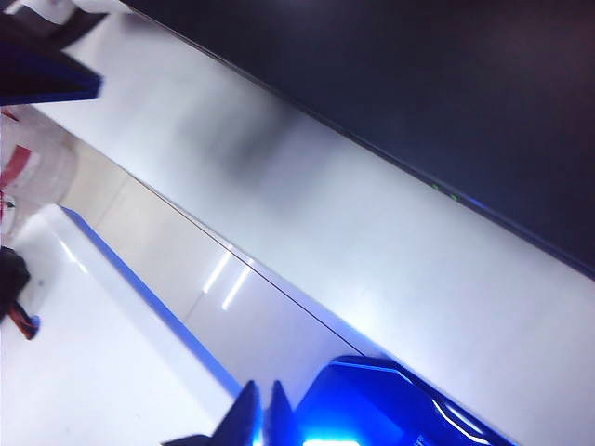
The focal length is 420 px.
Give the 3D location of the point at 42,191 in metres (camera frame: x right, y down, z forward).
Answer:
(-0.879, -0.101, 1.434)

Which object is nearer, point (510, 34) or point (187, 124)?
point (510, 34)

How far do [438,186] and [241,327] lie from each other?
1.03m

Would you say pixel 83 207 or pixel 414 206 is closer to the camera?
pixel 414 206

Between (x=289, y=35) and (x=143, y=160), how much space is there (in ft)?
0.58

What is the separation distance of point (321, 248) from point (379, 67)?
0.11 m

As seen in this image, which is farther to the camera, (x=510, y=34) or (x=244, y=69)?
(x=244, y=69)

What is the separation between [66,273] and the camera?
36.4 centimetres

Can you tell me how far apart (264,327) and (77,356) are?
2.579 ft

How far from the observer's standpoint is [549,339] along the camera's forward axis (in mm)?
185

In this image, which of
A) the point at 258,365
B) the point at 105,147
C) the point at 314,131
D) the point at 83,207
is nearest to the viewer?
the point at 314,131

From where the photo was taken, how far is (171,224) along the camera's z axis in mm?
1327

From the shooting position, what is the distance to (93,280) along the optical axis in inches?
13.64

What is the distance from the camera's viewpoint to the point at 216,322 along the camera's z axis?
1.17 metres

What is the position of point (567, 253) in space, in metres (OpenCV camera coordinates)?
(0.082, 0.010, 0.132)

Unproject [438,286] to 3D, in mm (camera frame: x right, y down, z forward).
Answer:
(68, 33, 213)

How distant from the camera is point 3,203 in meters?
1.33

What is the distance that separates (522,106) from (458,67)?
0.03m

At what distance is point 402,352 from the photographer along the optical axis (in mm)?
213

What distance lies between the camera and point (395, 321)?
218mm

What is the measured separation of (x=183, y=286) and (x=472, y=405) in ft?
3.74

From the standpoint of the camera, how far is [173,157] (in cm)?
32.4

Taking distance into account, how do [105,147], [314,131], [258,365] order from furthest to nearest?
1. [258,365]
2. [105,147]
3. [314,131]
